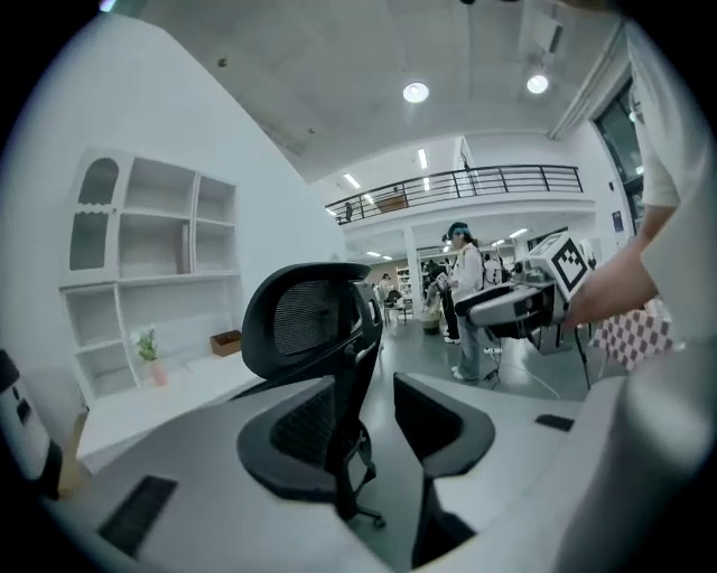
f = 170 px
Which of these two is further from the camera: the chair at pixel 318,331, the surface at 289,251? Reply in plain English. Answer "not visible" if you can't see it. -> The surface at 289,251 is further.
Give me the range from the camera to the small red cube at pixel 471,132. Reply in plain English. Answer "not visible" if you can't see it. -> not visible
